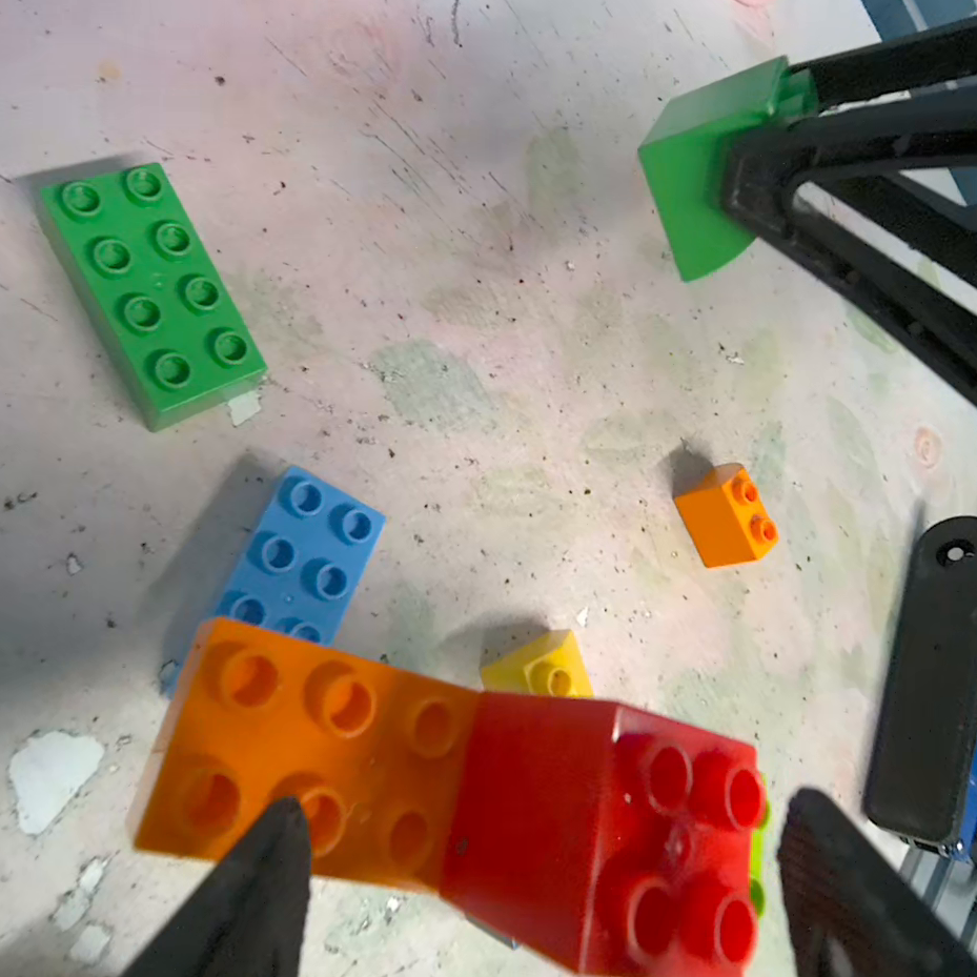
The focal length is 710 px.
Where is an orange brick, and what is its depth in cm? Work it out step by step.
Location: (307, 721)
Edges: (162, 729), (456, 794)
Size in pixels = √((456 − 162)² + (794 − 729)²) = 301 px
Physical size ≈ 4.8 cm
Distance from the camera = focal length × physical size / size in pixels = 710 × 4.8 / 301 = 11.3 cm
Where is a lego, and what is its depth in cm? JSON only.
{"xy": [118, 227], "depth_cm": 19.1}
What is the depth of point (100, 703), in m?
0.179
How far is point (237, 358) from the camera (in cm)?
19.5
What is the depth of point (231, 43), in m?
0.244
